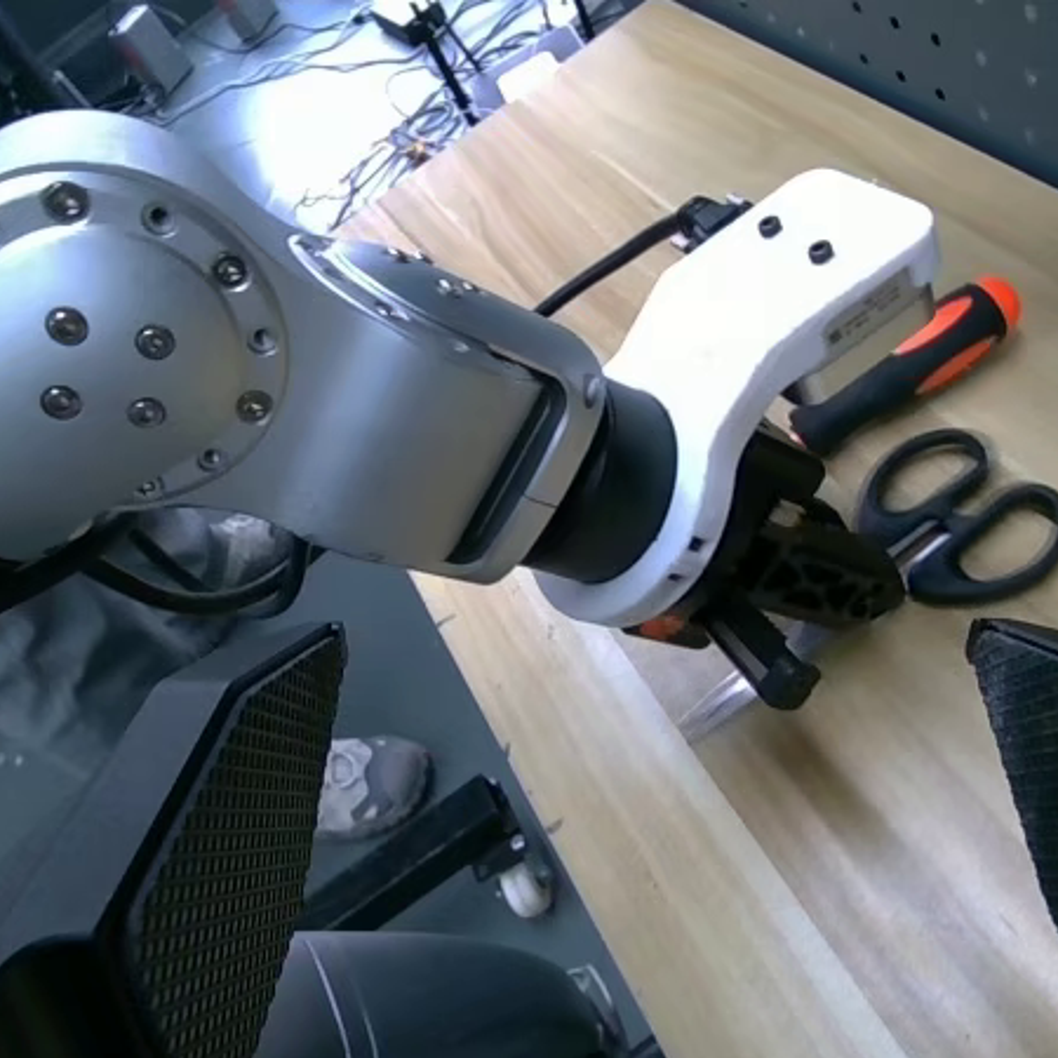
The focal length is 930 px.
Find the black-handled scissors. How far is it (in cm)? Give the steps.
Pixel: (929, 534)
Endpoints: (876, 468), (1037, 582)
Apparent span = √((1037 - 876)² + (582 - 468)²) = 197 px
Physical span ≈ 6.6 cm
Distance from the camera = focal length × physical span / apparent span = 930 × 6.6 / 197 = 31.2 cm
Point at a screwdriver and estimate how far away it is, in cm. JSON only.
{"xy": [976, 316], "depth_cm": 31.4}
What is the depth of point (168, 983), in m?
0.062
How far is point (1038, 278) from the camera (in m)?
0.337
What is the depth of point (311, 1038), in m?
0.368
